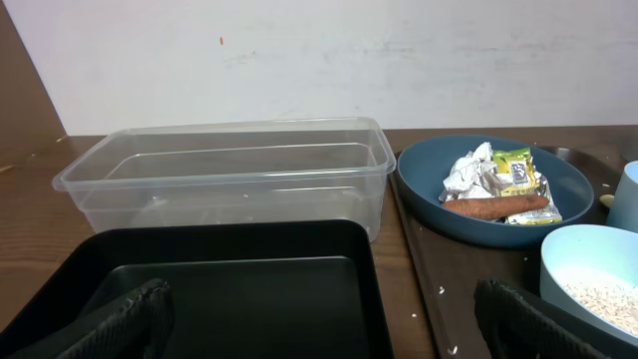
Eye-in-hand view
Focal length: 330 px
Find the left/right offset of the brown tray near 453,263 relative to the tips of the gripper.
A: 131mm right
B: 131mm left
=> A: 131mm right
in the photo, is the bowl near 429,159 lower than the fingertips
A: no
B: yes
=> A: no
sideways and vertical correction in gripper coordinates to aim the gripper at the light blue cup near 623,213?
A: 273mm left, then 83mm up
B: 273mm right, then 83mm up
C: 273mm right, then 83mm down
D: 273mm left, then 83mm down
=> C: 273mm right, then 83mm down
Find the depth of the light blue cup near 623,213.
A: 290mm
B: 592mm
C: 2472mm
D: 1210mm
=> A: 290mm
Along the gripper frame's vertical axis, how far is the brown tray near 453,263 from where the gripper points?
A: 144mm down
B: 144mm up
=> A: 144mm down
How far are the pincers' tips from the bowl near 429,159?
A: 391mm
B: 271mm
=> A: 391mm
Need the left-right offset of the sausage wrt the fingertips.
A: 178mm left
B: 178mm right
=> B: 178mm right
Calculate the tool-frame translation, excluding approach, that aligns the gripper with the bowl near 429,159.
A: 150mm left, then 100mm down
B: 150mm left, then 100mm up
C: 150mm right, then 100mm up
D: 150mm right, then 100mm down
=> D: 150mm right, then 100mm down
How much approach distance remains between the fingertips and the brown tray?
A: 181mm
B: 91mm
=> A: 181mm
